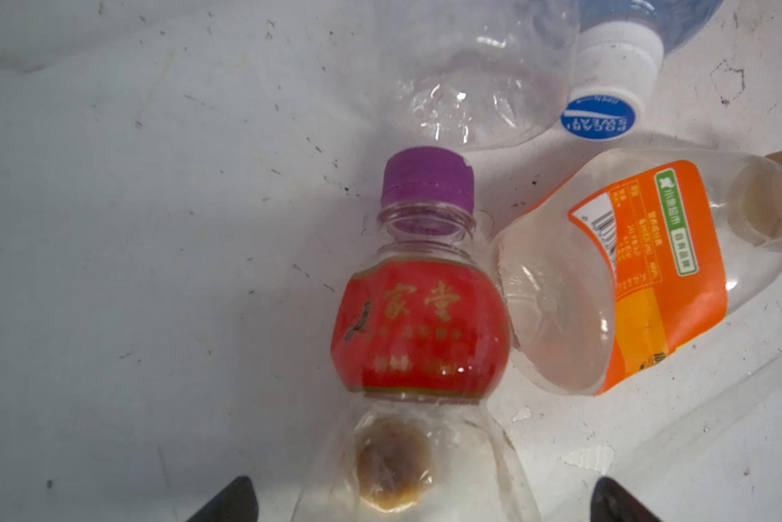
Suppose a straight sweep across the picture passes the red-labelled bottle near [417, 328] and then the orange-labelled bottle near [651, 276]. Does it end on the right or left side?
(A) right
(B) left
(A) right
After turning this image a quarter turn counterclockwise, is the orange-labelled bottle near [651, 276] below or above the red-labelled bottle near [417, 328]?
(A) above
(B) below
(A) above
Dragging both straight at the camera, does the orange-labelled bottle near [651, 276] reach it after the red-labelled bottle near [417, 328]?
(A) no
(B) yes
(B) yes
Suppose a sound pulse were emitted from the camera. Which would it hit sooner, the red-labelled bottle near [417, 328] or the orange-labelled bottle near [651, 276]?
(A) the red-labelled bottle
(B) the orange-labelled bottle
(A) the red-labelled bottle
